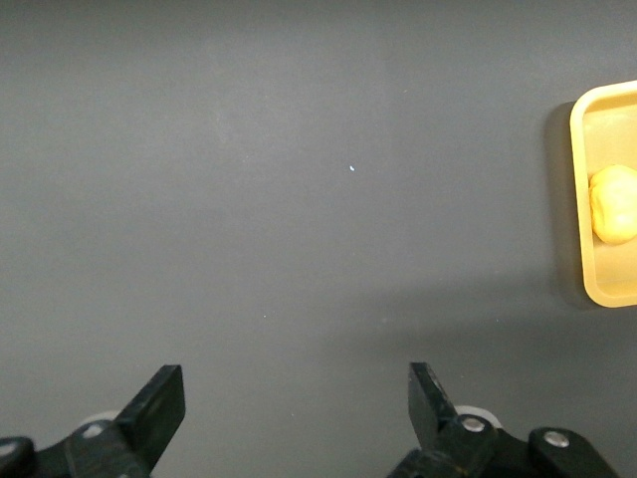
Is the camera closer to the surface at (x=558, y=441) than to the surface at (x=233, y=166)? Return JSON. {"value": true}
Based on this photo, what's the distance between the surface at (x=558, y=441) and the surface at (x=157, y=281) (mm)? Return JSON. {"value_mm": 505}
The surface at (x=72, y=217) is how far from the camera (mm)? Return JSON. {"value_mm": 510}
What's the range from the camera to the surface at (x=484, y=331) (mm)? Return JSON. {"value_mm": 507}
